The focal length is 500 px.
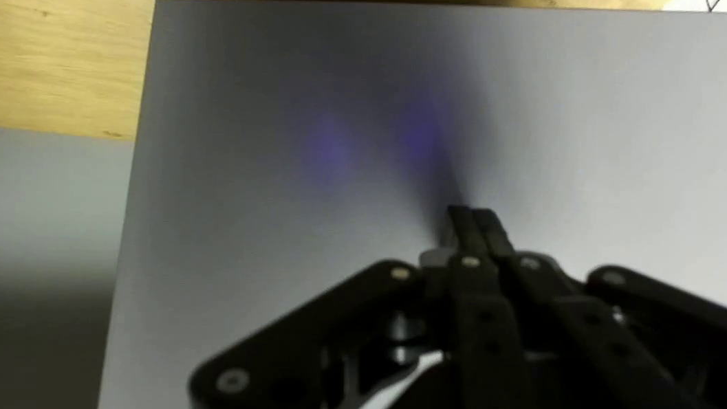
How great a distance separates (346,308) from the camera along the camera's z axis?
0.349ft

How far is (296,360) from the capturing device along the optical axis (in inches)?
3.61

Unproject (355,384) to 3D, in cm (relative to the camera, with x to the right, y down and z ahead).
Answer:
(-0.2, 4.0, 11.2)

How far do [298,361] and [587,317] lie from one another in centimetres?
5.6

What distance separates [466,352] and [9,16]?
0.663 metres

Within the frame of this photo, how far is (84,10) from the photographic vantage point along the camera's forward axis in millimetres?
556

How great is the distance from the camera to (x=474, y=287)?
0.379ft

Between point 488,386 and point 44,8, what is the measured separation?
64.5cm

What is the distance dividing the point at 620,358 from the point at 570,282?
0.123 ft

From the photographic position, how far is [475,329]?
3.69 inches

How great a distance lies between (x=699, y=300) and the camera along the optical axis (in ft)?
0.363

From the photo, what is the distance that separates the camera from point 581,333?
9.3 centimetres

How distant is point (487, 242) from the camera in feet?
0.475

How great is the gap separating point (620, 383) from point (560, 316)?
2.1 cm

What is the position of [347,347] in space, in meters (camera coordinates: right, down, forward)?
(-0.003, 0.029, 0.103)

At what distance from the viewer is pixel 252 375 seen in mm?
87

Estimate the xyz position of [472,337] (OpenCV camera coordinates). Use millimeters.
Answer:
(20, 24, 91)
